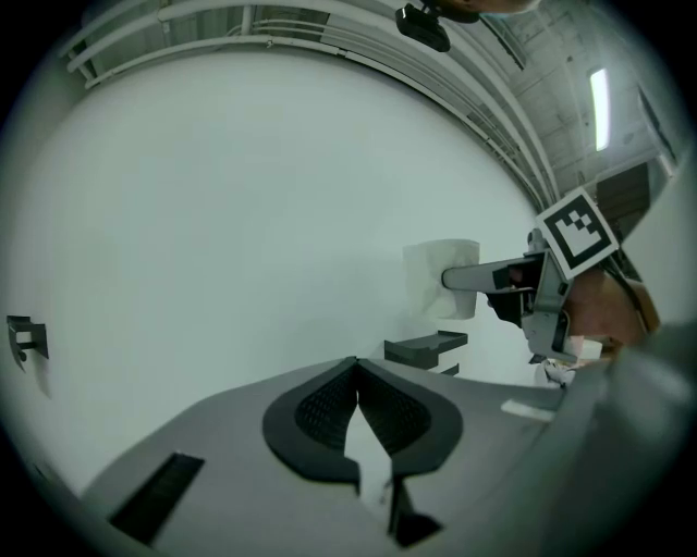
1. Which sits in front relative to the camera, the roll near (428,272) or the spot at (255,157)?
the roll near (428,272)
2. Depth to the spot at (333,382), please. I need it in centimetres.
about 7.9 centimetres
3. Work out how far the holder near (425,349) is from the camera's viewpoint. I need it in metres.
about 0.259 metres
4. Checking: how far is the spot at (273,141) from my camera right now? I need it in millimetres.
about 318 millimetres
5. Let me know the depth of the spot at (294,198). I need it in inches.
about 12.4 inches
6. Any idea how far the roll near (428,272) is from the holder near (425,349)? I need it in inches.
about 5.7 inches
